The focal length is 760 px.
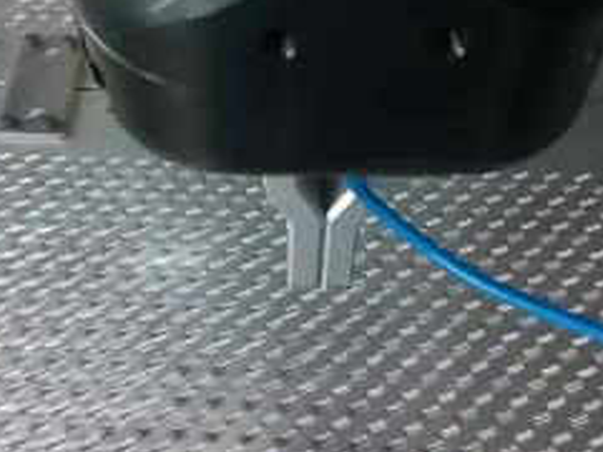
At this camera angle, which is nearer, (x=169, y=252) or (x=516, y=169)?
(x=169, y=252)

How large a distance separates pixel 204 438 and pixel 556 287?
0.760 ft

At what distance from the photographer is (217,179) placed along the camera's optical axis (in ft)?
1.725

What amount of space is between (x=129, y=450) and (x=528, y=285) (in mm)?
260

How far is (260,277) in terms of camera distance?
483 millimetres

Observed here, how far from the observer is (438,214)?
0.508m

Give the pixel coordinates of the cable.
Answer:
(528, 305)

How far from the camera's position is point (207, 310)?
1.545ft

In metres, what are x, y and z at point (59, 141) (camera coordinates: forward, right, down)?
(0.543, -0.174, -0.061)

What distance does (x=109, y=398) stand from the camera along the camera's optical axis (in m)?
0.441

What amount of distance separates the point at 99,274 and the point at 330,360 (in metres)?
0.158

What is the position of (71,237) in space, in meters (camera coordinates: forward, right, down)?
(0.500, -0.153, 0.007)

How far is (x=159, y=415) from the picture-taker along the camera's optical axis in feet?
1.431

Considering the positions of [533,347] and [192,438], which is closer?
[192,438]

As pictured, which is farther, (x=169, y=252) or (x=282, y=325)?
(x=169, y=252)

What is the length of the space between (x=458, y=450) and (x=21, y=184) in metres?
0.335

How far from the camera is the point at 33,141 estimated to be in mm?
543

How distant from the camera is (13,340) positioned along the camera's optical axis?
46.1cm
